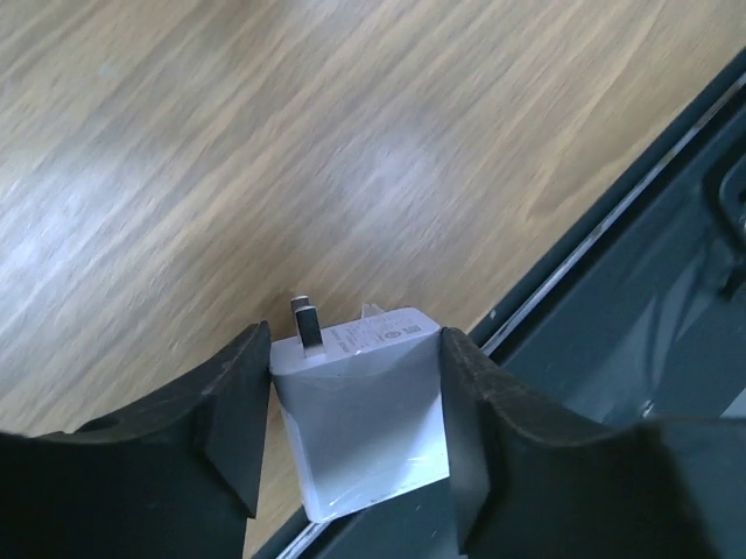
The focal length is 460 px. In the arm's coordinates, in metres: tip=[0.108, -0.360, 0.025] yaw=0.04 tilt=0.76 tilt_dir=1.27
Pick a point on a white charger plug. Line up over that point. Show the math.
White charger plug: at (358, 383)
Spot straight below the gripper: (358, 335)
Gap right in the picture ≈ -0.004 m
Gap up in the picture ≈ -0.010 m
Picture right, in the arm's axes = (cos(yaw), sin(yaw)) = (cos(0.04), sin(0.04)) = (0.999, 0.040)
Picture up, in the arm's axes = (-sin(yaw), cos(yaw)) = (-0.040, 0.999)
Move = gap right * picture right + gap up * picture up = -0.004 * (0.999, 0.040) + (-0.010) * (-0.040, 0.999) = (-0.004, -0.010) m
Goal = tip + move = (0.108, -0.360) + (-0.004, -0.010) = (0.104, -0.370) m
Length of the move = sqrt((-0.004)^2 + (-0.010)^2) = 0.011 m
Lined up before the move (within 0.02 m)? 0.011 < 0.02, so yes
